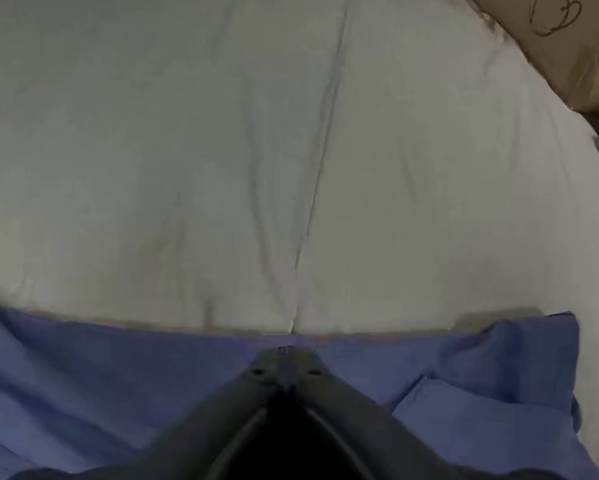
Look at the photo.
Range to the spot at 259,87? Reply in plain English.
The camera is separated from the spot at 259,87 by 382 mm.
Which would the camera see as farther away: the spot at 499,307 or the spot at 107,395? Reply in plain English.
Of the spot at 499,307 and the spot at 107,395, the one farther from the camera is the spot at 499,307.
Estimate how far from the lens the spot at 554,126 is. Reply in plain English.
Judging by eye, the spot at 554,126 is 393 mm from the camera.
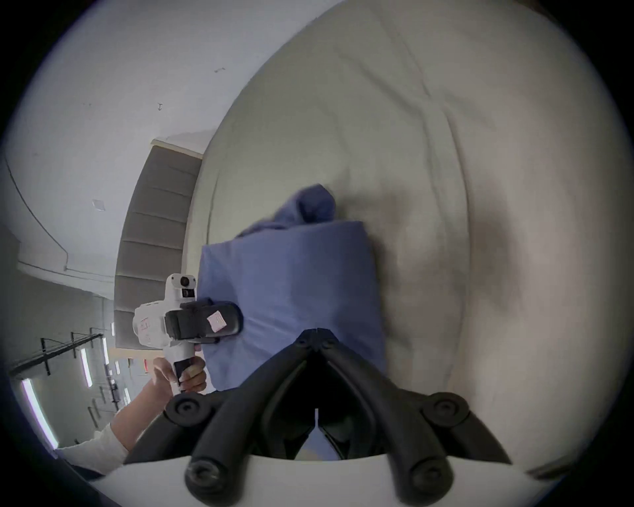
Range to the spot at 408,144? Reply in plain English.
The camera is separated from the spot at 408,144 by 109 mm.
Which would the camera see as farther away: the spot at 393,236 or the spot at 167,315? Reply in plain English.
Of the spot at 393,236 and the spot at 167,315, the one farther from the camera is the spot at 167,315.
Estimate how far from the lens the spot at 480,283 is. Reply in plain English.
Judging by eye, the spot at 480,283 is 75 mm from the camera.
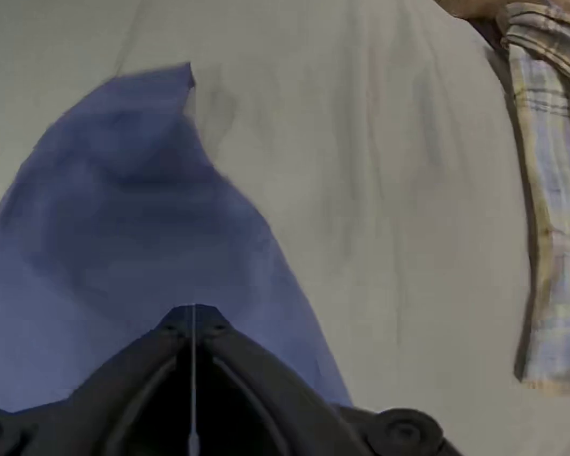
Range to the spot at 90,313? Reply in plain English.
The camera is separated from the spot at 90,313 by 167 mm.
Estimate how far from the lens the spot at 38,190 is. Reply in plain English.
Judging by eye, the spot at 38,190 is 178 mm from the camera.
